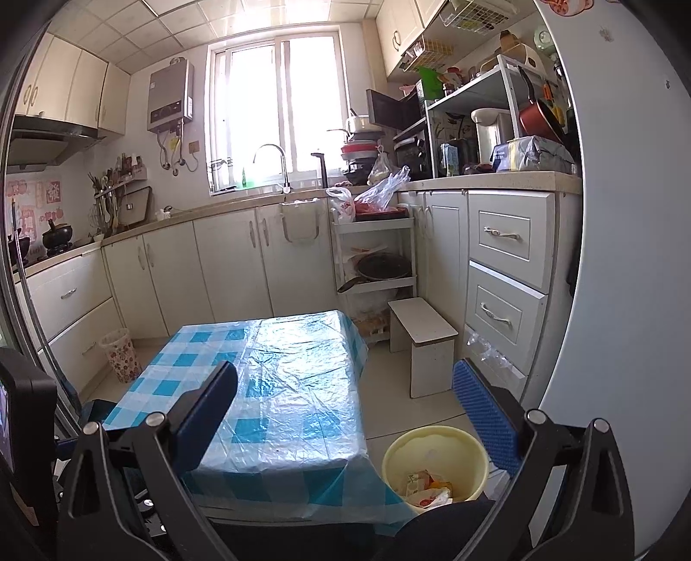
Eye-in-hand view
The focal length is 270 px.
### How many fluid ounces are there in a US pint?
There are 16 US fluid ounces in a US pint.

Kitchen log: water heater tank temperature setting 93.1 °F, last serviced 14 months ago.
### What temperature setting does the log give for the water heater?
The log gives a setting of 93.1 °F.

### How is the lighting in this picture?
Daylight from the window lights the room, but the window itself is overexposed to white.

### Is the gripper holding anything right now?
No, nothing

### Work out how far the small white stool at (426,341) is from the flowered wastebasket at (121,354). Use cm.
149.3

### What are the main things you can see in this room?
There are cabinets, a window, a faucet, a wall-mounted water heater, a range hood, a cloth-covered table, a stool, shelves with cookware and two waste bins.

